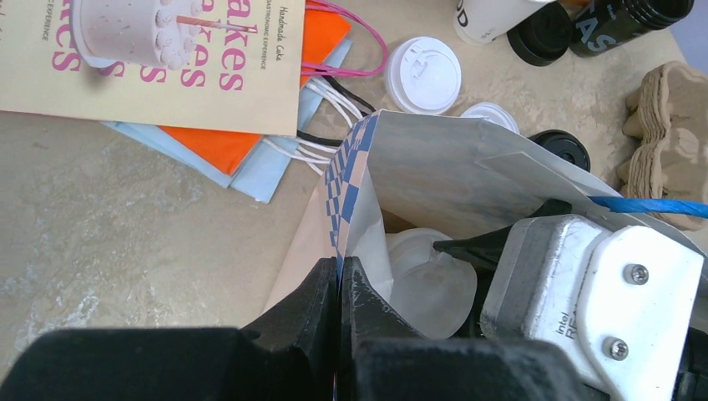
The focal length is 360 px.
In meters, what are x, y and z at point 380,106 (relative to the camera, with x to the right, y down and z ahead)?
(0.024, -0.112, 0.411)

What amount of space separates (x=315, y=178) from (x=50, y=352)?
13.87 inches

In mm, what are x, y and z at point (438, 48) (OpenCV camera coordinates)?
(89, -174, 400)

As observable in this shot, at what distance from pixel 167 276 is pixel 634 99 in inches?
24.62

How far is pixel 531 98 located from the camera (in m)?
0.470

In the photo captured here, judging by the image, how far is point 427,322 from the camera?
0.272 m

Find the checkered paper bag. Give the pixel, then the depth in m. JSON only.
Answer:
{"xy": [452, 175], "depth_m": 0.184}

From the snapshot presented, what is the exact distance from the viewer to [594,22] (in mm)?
445

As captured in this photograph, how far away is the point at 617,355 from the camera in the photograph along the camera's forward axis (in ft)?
0.293

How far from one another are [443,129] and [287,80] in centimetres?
24.1

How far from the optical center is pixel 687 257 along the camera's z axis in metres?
0.097

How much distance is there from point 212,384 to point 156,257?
354 millimetres

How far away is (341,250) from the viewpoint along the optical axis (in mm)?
137

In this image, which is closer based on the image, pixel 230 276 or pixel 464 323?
pixel 464 323

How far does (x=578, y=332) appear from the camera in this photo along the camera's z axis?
94 mm

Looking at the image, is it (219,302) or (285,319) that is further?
(219,302)

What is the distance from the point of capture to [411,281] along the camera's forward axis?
0.269 metres

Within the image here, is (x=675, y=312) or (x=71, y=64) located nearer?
(x=675, y=312)
